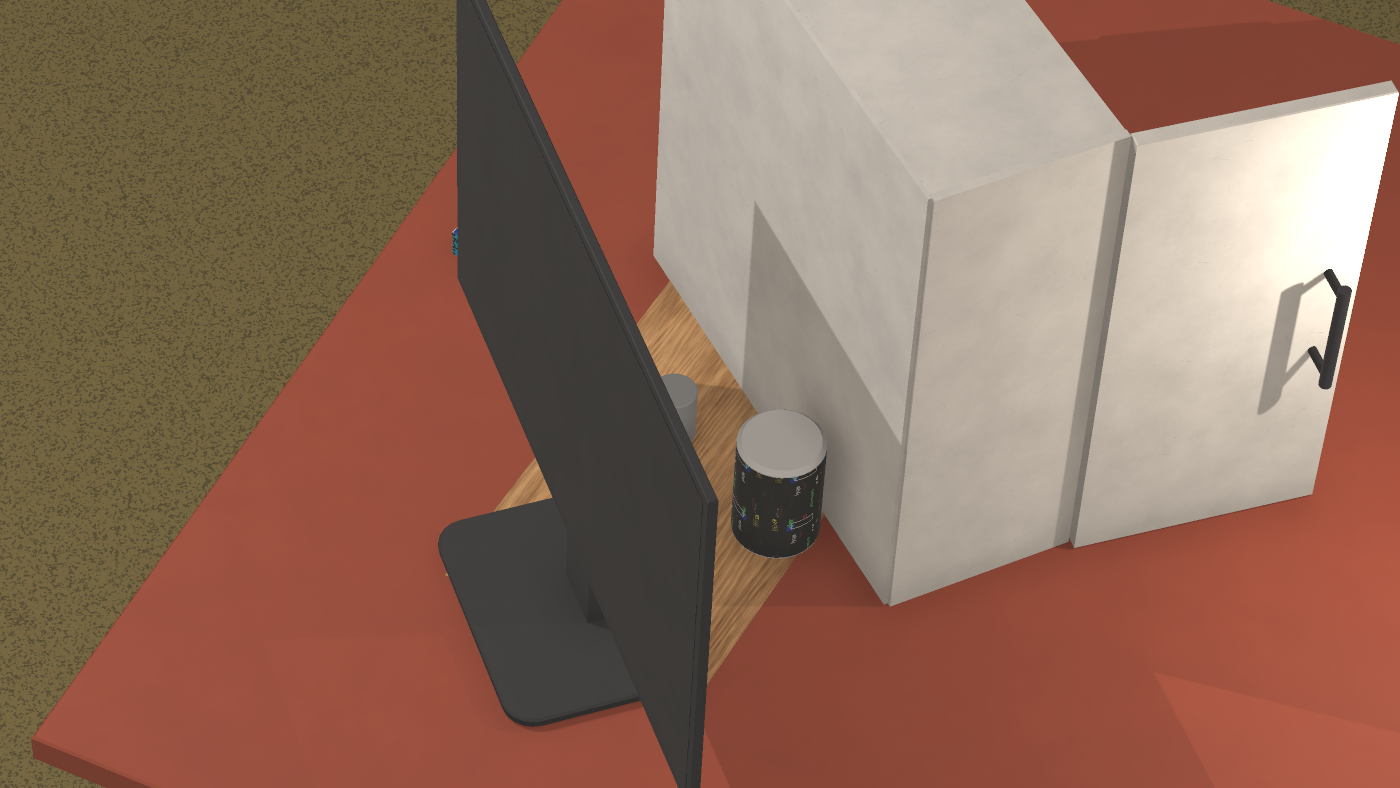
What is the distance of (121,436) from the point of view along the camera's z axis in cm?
480.0

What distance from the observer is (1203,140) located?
333.3 centimetres

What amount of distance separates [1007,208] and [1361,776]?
0.572 metres

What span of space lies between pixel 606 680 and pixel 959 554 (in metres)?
0.311

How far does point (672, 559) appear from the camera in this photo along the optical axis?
10.542ft

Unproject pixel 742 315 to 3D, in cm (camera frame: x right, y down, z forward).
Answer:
(3.6, -6.6, 371.2)

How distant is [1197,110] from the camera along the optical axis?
4.021m

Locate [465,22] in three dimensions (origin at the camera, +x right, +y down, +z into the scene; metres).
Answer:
(-0.184, -0.291, 3.460)

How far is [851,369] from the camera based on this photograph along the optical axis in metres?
3.519

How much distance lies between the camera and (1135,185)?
334.7cm

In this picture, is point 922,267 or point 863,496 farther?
point 863,496

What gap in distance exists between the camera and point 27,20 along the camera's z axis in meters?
5.231

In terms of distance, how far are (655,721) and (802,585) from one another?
0.288 m

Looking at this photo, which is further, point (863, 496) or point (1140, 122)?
point (1140, 122)

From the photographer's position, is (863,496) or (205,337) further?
(205,337)

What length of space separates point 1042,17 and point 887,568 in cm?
72.8

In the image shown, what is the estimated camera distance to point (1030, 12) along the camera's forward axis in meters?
3.407
